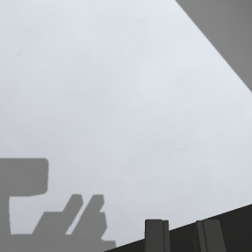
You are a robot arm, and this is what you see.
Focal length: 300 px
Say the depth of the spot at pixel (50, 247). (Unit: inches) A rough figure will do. 13 inches.
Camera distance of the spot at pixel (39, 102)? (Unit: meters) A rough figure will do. 0.24 meters.
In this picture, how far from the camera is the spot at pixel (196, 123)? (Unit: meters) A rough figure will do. 0.24 meters.
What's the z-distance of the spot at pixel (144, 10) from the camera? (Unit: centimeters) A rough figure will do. 21 centimeters.
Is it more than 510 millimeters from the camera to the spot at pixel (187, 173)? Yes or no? No.
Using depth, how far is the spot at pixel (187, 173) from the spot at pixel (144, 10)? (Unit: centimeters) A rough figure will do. 14 centimeters.
